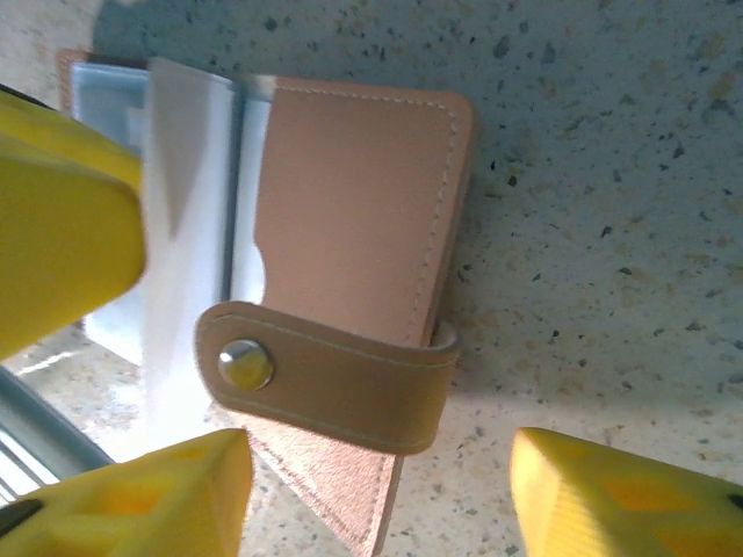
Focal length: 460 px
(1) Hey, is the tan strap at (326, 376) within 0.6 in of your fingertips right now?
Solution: no
